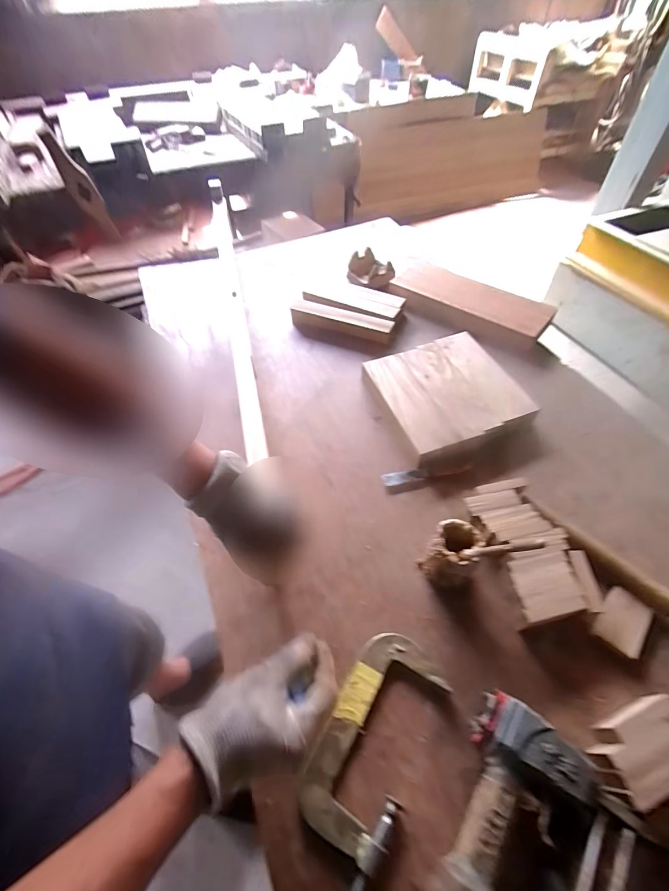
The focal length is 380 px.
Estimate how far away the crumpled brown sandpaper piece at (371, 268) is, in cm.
99.2
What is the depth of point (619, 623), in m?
0.488
